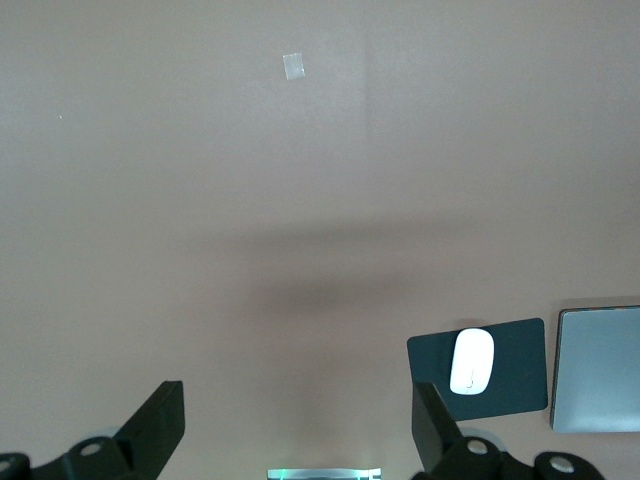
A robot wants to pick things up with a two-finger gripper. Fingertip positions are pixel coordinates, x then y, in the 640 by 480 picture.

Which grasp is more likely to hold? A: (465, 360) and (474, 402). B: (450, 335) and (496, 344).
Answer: B

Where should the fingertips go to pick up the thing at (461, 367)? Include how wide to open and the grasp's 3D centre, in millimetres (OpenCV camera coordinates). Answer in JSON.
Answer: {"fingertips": [[444, 357], [494, 360]], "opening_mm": 77, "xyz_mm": [225, 176, 593]}

